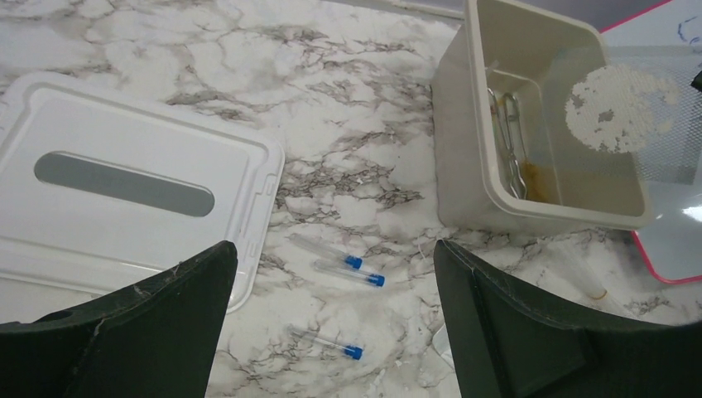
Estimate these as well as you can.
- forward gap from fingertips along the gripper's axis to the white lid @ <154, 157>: 0.208m.
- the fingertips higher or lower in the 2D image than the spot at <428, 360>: Higher.
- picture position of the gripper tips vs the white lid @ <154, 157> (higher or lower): Lower.
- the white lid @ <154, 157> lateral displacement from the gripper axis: 0.208m left.
